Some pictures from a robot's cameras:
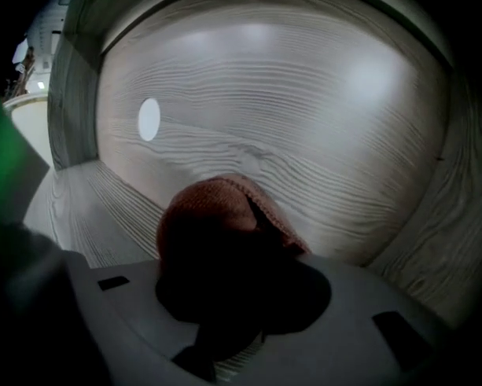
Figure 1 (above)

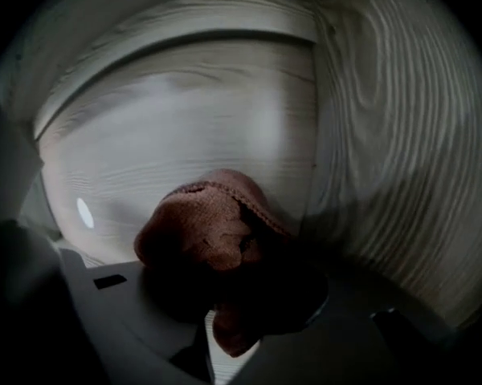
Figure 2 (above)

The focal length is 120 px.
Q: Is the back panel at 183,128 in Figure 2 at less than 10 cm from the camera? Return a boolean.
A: true
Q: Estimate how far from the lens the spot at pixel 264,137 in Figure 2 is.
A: 8 cm
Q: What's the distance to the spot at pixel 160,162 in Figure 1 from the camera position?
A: 12 cm
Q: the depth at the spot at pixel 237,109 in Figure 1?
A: 7 cm
